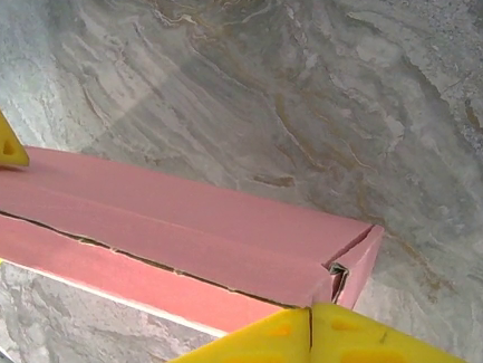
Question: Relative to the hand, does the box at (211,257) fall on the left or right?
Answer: Left.

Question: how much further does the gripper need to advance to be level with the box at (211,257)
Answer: 17 mm.

